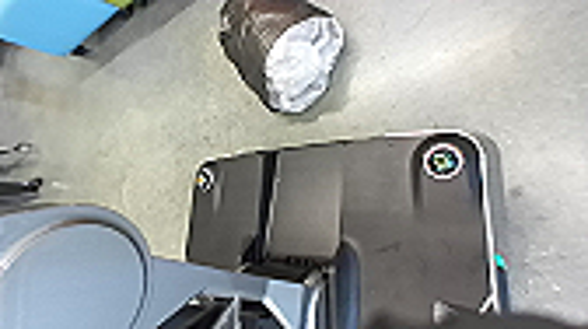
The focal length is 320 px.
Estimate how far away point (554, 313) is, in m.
0.61
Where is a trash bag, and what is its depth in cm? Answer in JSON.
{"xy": [281, 36], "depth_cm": 77.7}
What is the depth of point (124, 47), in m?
1.57
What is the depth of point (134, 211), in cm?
140.3
